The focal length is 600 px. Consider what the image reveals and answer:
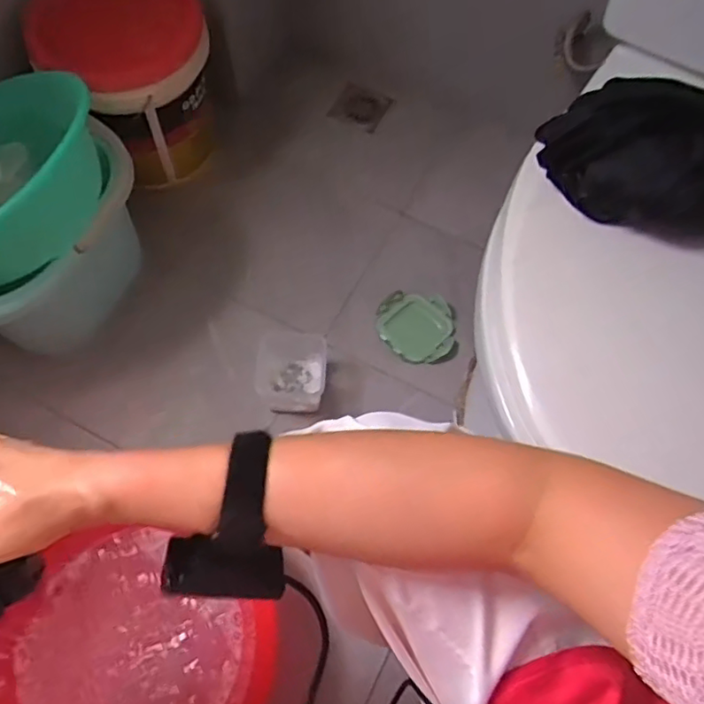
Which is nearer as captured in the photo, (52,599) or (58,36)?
(52,599)

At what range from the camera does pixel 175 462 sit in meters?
0.317

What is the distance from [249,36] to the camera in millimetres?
1286

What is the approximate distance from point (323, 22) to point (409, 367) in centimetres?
73.8

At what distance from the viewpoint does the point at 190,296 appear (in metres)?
1.035

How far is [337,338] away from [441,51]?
0.554 meters

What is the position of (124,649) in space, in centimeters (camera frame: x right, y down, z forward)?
(-29.5, 38.6, 76.5)

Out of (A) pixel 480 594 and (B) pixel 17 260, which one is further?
(B) pixel 17 260

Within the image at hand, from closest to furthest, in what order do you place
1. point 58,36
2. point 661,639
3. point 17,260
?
point 661,639
point 17,260
point 58,36

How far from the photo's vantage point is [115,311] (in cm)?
99.3

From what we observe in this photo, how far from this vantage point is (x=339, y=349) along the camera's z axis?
1.020m

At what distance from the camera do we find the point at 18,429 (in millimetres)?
927

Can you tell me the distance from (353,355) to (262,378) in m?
0.156

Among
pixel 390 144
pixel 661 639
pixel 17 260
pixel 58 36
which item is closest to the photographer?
pixel 661 639

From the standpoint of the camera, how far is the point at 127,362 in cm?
100.2

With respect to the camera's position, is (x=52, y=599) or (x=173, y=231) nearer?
(x=52, y=599)

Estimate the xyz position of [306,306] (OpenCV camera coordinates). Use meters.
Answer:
(-0.080, -0.078, 1.066)

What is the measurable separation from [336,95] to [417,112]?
0.203 m

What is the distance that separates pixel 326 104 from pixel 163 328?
60.2 cm

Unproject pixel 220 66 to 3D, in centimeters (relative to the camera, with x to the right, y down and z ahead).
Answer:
(-23.3, -50.4, 109.1)

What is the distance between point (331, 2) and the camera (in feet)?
3.926

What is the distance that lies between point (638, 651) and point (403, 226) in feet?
2.947

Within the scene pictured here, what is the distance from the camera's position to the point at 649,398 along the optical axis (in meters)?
0.904
